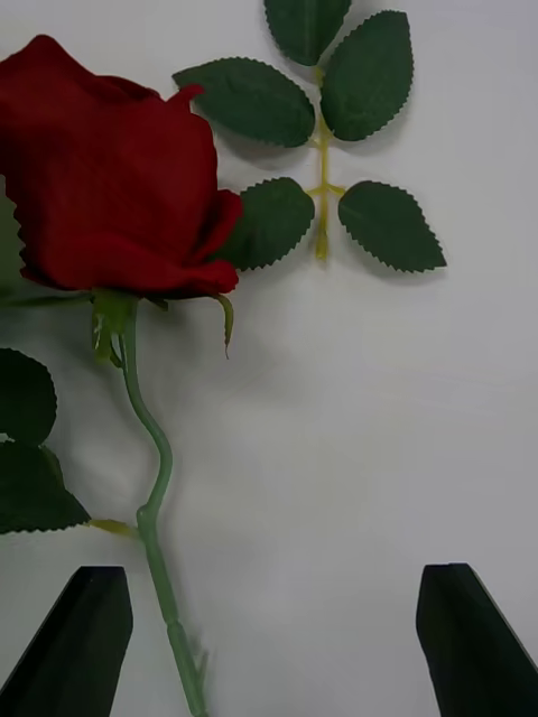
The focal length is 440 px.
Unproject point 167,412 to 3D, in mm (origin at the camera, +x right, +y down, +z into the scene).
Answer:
(-37, 20, 170)

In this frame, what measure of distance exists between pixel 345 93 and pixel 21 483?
17.7cm

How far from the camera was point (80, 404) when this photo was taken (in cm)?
17.2

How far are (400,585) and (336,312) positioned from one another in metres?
0.106

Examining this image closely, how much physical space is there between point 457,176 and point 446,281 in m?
0.042

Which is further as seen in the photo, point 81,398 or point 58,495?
point 81,398

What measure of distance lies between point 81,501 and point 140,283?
9.6 cm

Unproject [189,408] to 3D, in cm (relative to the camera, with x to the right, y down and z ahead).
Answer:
(-2.8, 1.9, 17.0)

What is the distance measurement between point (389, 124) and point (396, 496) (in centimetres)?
14.3

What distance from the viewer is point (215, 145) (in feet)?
0.567

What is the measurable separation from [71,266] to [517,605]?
0.632 feet

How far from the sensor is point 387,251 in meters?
0.165

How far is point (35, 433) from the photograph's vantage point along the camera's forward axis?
0.537 ft

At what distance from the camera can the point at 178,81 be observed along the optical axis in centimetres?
17.5

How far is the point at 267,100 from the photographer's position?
0.550ft

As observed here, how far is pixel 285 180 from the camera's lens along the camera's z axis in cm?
16.4

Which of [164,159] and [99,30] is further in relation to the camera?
[99,30]

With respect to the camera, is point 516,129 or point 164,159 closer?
point 164,159

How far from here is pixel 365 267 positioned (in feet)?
0.555

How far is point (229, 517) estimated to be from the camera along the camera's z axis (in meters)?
0.167

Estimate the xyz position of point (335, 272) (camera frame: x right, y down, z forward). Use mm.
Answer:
(28, -34, 170)
